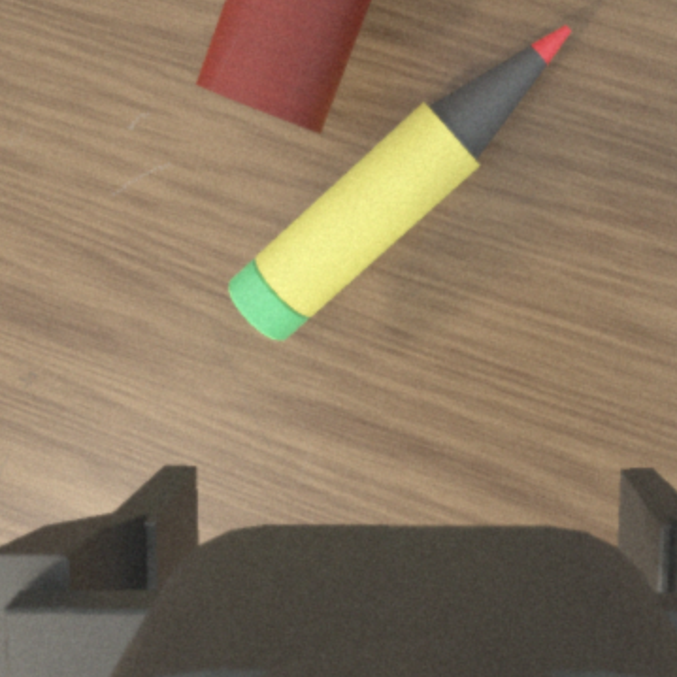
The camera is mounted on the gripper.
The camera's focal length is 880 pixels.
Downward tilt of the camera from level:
76°
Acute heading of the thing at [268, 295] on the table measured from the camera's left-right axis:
42°
